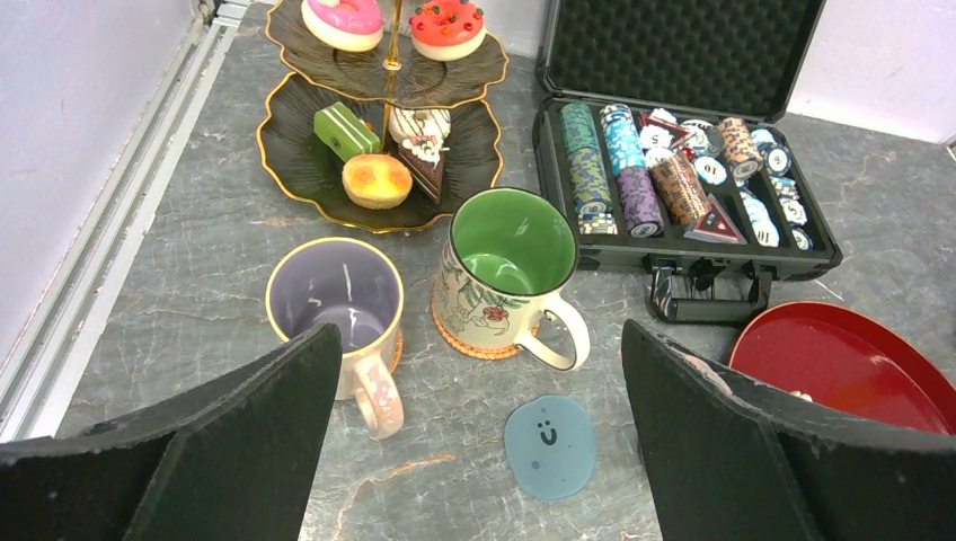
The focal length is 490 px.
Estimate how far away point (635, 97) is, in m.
0.598
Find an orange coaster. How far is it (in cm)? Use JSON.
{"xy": [483, 354], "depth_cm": 44.2}
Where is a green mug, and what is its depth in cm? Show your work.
Location: (509, 254)
Edges: (505, 357), (529, 193)
Size in pixels = sqrt((529 - 505)^2 + (357 - 193)^2) = 166 px
Real size ≈ 15.1 cm
Depth = focal length * real size / size in pixels = 490 * 15.1 / 166 = 44.6 cm
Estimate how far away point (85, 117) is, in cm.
45.8
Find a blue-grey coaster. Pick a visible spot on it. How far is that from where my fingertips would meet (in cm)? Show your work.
Where the fingertips would meet: pixel (479, 333), depth ≈ 14.9 cm
Blue-grey coaster: pixel (549, 427), depth ≈ 42.6 cm
Ahead = object depth - fingertip depth = 42.6 - 14.9 = 27.7 cm
Right of the fingertips ≈ 5.8 cm
Down from the fingertips ≈ 11.7 cm
Straight-line distance = sqrt(ahead^2 + right^2 + down^2) = sqrt(27.7^2 + 5.8^2 + 11.7^2) = 30.6 cm
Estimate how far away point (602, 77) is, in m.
0.583
